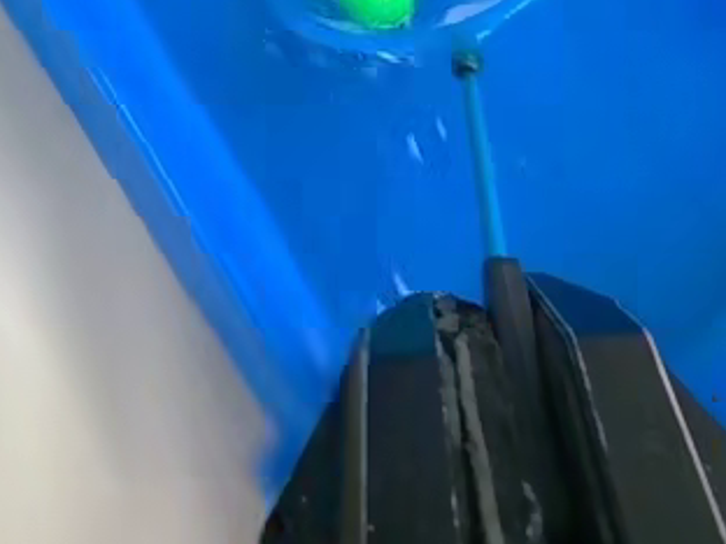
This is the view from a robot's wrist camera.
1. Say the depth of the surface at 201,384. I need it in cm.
18.6 centimetres.
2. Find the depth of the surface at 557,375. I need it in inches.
2.8 inches.
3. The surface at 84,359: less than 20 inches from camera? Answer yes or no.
Yes.
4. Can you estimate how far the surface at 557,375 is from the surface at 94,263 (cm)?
13.6 centimetres.
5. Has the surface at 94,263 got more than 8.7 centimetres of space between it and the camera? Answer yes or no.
Yes.
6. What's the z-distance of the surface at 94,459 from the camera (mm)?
178 millimetres.
